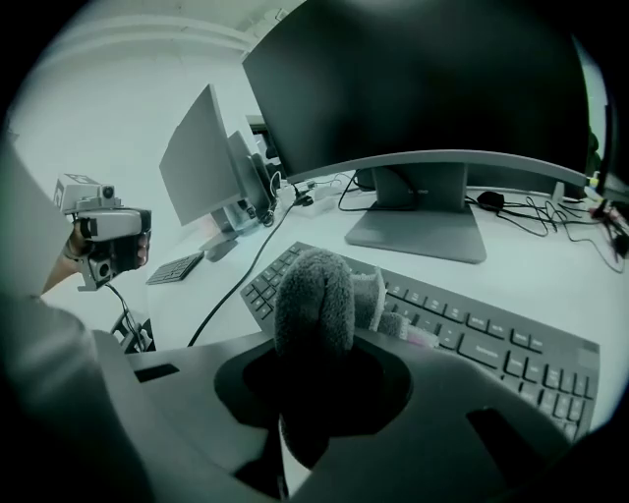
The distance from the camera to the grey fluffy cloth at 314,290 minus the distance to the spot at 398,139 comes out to -9.7 centimeters.
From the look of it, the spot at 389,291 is 12.9 centimeters from the camera.
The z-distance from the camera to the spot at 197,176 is 36.2 centimeters.
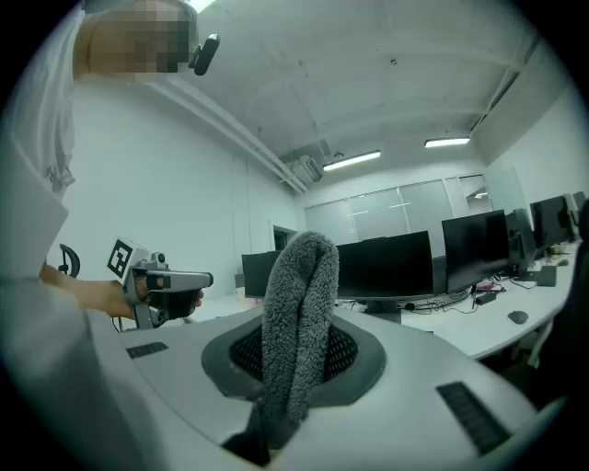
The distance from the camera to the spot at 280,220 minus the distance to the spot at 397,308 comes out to 234.9 centimeters.
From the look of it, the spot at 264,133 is 231.0 centimeters from the camera.
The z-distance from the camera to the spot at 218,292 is 142.7 centimeters.
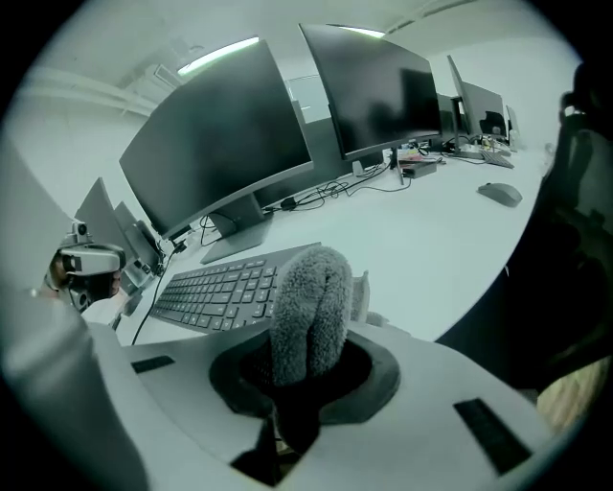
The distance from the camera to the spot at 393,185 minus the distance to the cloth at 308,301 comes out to 30.4 centimeters.
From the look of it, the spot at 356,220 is 27.9 centimeters from the camera.
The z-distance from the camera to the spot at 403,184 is 35.0 centimeters.
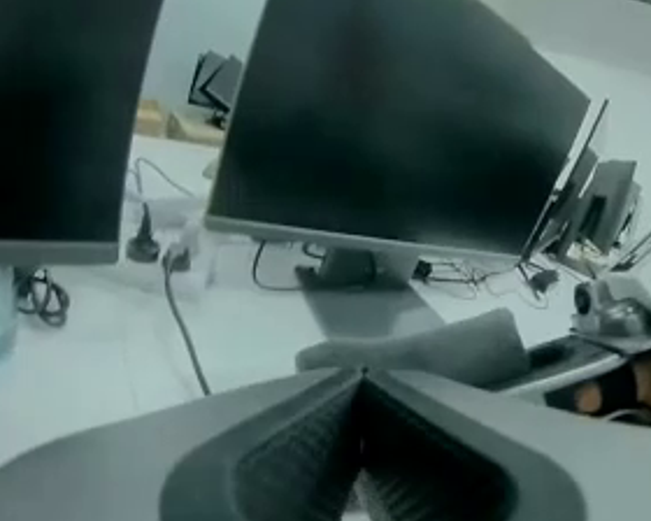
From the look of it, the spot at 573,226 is 117.1 centimeters from the camera.
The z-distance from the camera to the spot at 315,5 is 26.3 centimeters.
